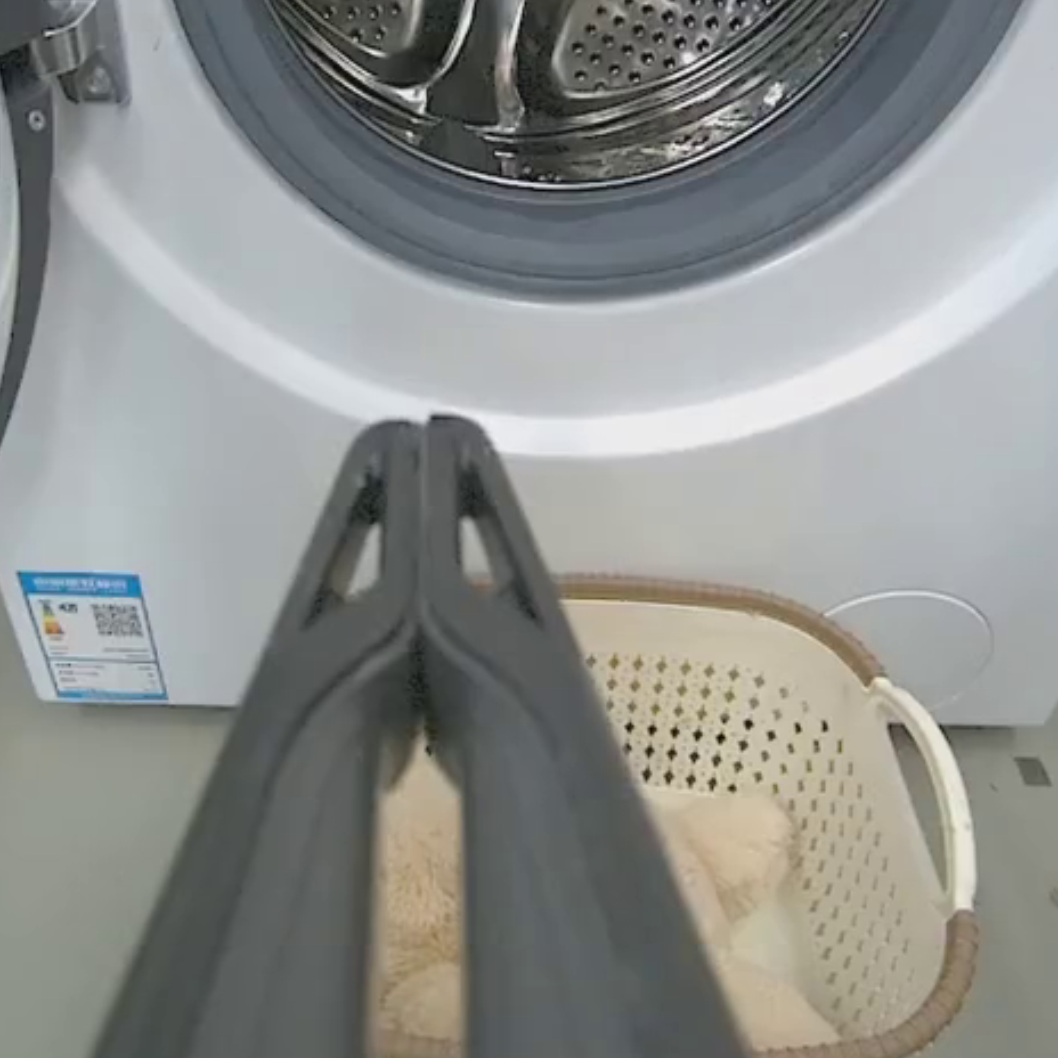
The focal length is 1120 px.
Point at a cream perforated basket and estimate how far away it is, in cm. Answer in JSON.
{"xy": [749, 696], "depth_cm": 60.0}
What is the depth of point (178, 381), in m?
0.53
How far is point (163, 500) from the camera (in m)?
0.57
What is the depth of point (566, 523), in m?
0.57
